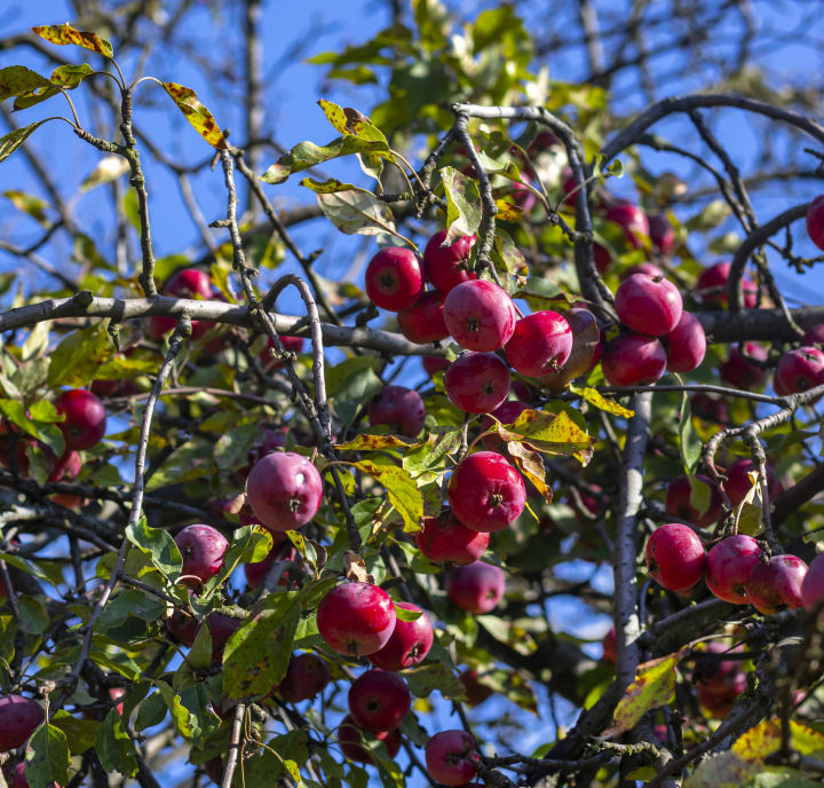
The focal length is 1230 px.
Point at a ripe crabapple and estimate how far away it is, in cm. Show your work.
Pixel: (356, 619)
Edge pixels: (317, 623), (394, 615)
Size in pixels = √((394 - 317)² + (623 - 615)²) = 77 px
True size ≈ 3.2 cm
Distance = focal length × true size / size in pixels = 1230 × 3.2 / 77 = 51.1 cm
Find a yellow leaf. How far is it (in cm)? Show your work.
Pixel: (74, 38)
Edge pixels: (32, 28), (111, 48)
Size in pixels = √((111 - 32)² + (48 - 28)²) = 81 px
True size ≈ 3.7 cm
Distance = focal length × true size / size in pixels = 1230 × 3.7 / 81 = 56.2 cm
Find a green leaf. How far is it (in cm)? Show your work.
Pixel: (318, 156)
Edge pixels: (260, 176), (385, 141)
Size in pixels = √((385 - 260)² + (176 - 141)²) = 130 px
True size ≈ 6.1 cm
Distance = focal length × true size / size in pixels = 1230 × 6.1 / 130 = 57.7 cm
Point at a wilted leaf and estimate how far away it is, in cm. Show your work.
Pixel: (646, 692)
Edge pixels: (607, 738), (687, 646)
Size in pixels = √((687 - 607)² + (738 - 646)²) = 122 px
True size ≈ 4.9 cm
Distance = focal length × true size / size in pixels = 1230 × 4.9 / 122 = 49.4 cm
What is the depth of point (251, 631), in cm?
51.4
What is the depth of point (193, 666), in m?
0.536
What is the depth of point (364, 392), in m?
0.685
